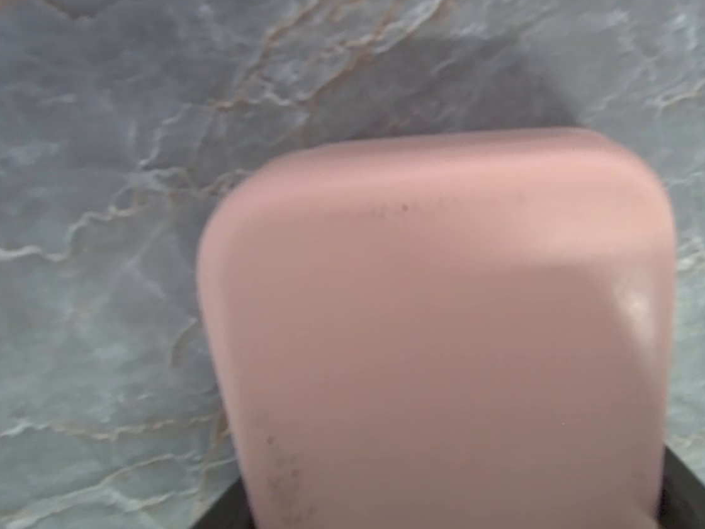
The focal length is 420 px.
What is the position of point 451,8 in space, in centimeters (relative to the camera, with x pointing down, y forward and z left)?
(-4.3, 7.0, -1.8)

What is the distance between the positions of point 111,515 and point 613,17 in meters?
0.149

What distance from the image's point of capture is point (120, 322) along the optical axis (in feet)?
0.334

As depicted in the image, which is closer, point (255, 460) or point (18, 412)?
point (255, 460)

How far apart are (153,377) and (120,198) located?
1.45 inches

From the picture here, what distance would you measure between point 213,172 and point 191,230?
0.040 ft

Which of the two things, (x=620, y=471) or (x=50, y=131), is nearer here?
(x=620, y=471)

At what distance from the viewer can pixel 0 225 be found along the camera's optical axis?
0.319 ft

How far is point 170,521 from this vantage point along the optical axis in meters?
0.120

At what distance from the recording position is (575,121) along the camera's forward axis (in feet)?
0.240

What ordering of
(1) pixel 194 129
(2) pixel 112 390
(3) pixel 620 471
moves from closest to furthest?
(3) pixel 620 471
(1) pixel 194 129
(2) pixel 112 390

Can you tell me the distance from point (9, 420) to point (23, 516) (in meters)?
0.024

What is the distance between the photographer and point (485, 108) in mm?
75

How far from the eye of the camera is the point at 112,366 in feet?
0.347

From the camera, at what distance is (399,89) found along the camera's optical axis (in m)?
0.076

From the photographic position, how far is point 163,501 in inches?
4.64

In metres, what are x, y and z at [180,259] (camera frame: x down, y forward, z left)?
(-0.002, 0.095, 0.032)
